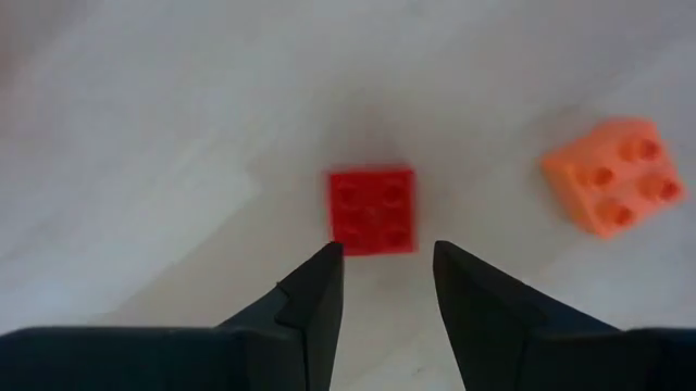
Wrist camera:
how far forward must the claw go to be level with the orange block at x=612, y=187
about 19 millimeters
wrist cam: the square red block at x=371, y=210 above or below the jaws' center line, how far
up 10 millimeters
Is the orange block at x=612, y=187 located on the left relative to the gripper in this image?
no
Per the end effector's camera, does it need to go up or down to point at the orange block at x=612, y=187?
up
How far forward must the end effector still travel before its fingertips draw even with the square red block at x=371, y=210?
about 19 millimeters
Give the horizontal offset in the image from the fingertips to the square red block at x=371, y=210.
left 3 millimeters
